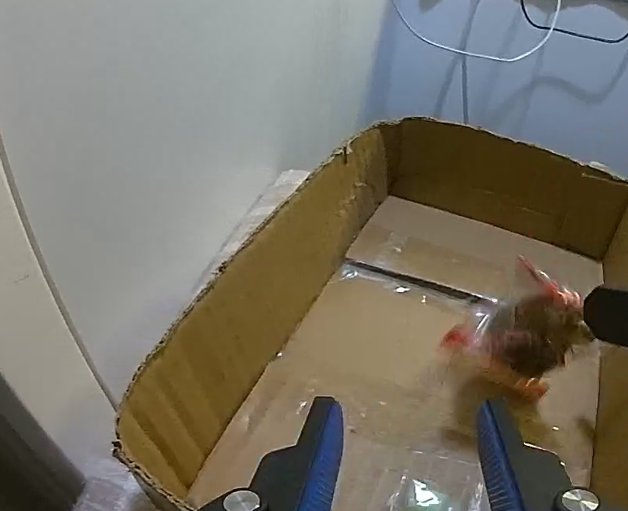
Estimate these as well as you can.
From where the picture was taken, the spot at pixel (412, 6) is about 0.614 m away.
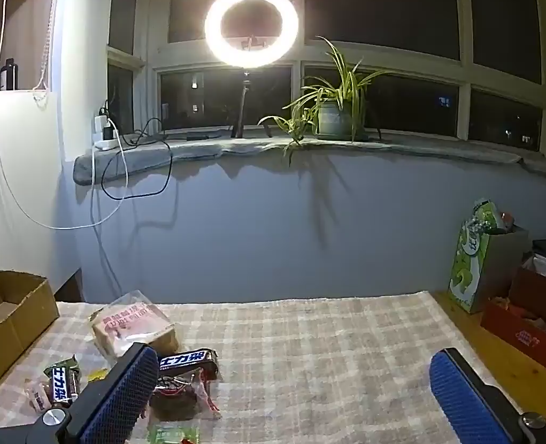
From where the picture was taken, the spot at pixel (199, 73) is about 1.451 m away.
